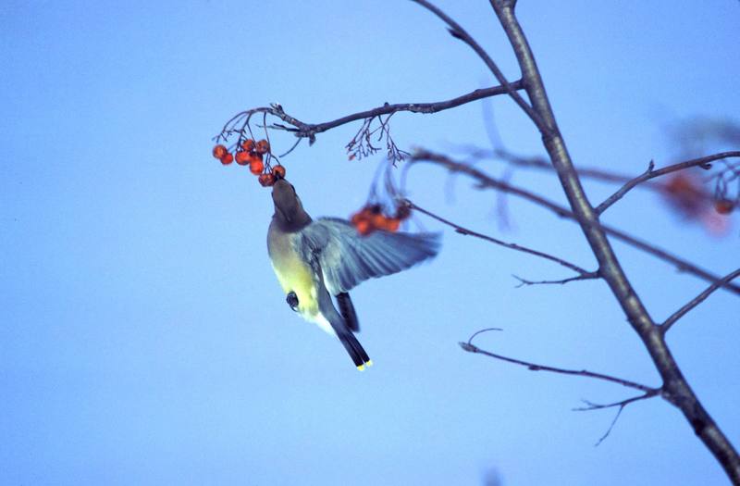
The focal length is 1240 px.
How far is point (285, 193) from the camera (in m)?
1.336
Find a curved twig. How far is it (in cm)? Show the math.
Pixel: (551, 368)
Endpoints: (459, 342), (659, 389)
Span in the image = √((659 − 459)² + (389 − 342)²) = 205 px
Real span ≈ 15.0 cm
Depth = focal length × real span ÷ span in the image = 1240 × 15.0 ÷ 205 = 90.7 cm
